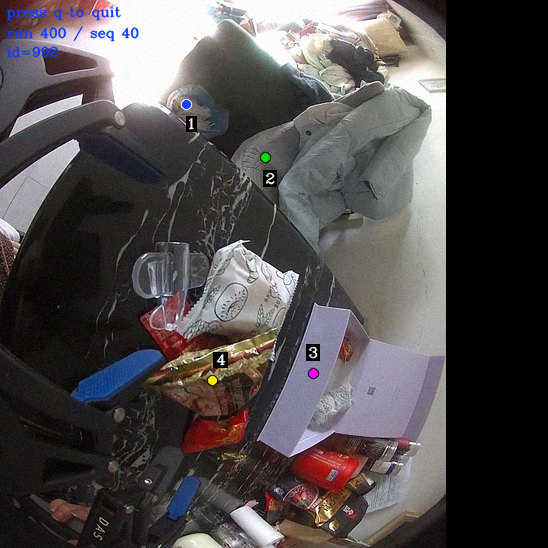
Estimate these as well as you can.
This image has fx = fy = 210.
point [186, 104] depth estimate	65.2 centimeters.
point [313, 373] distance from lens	23.5 centimeters.
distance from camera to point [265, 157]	59.3 centimeters.
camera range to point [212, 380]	12.2 centimeters.
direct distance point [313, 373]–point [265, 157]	60.6 centimeters.
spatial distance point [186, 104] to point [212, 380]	91.6 centimeters.
